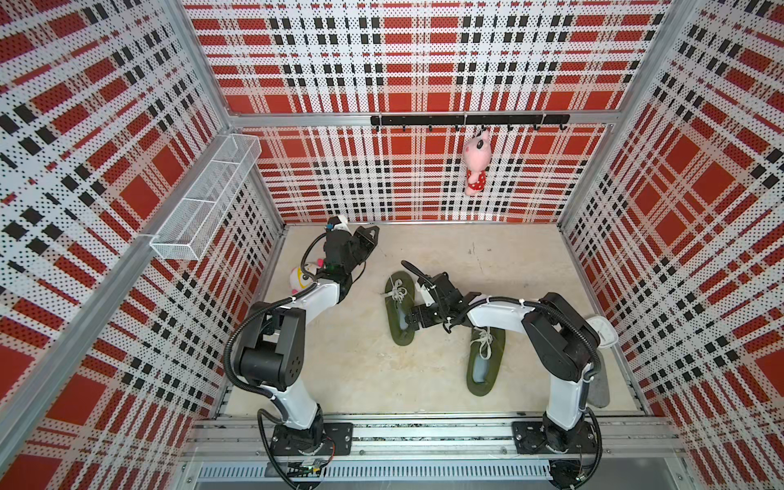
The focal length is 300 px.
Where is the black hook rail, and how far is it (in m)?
(509, 121), 0.916 m
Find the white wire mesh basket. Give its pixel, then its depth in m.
(183, 236), 0.693 m
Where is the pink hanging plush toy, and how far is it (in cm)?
(477, 147), 91.8 cm
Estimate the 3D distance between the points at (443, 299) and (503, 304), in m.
0.177
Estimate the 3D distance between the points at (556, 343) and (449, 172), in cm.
76.2
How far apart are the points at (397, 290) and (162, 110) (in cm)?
74.1
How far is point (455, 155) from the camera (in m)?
1.049
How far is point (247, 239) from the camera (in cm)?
105.6
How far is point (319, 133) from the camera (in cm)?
97.3
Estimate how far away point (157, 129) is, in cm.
68.0
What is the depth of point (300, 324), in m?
0.499
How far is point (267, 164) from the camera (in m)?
1.052
